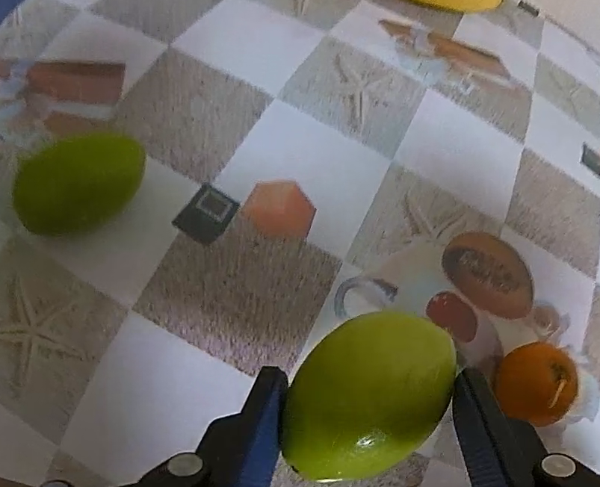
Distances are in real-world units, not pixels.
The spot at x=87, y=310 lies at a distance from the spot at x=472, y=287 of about 17 cm.
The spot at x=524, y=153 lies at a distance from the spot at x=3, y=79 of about 30 cm.
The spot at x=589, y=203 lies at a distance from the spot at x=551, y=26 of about 20 cm.
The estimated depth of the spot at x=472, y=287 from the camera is 20 cm.
